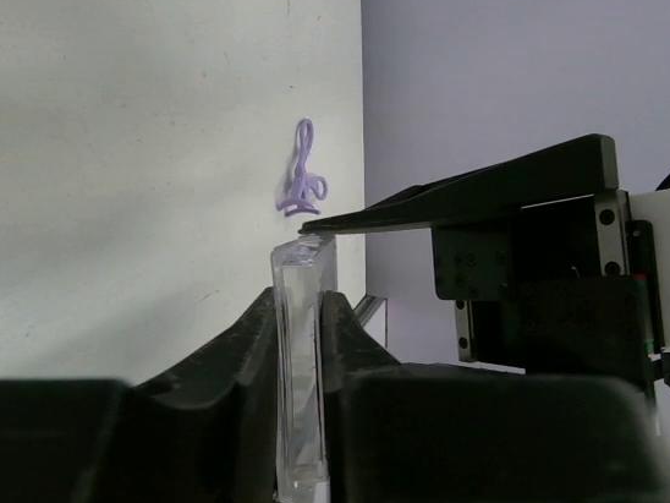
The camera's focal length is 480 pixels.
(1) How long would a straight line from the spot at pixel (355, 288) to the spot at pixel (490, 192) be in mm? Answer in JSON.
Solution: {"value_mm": 480}
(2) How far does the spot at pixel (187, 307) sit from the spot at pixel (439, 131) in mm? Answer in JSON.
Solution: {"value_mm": 454}
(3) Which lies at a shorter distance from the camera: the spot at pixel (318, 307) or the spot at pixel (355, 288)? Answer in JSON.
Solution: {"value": "spot at pixel (318, 307)"}
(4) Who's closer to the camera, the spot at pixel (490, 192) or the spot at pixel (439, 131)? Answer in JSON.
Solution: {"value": "spot at pixel (490, 192)"}
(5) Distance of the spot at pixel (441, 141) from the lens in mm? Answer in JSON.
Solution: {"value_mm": 664}
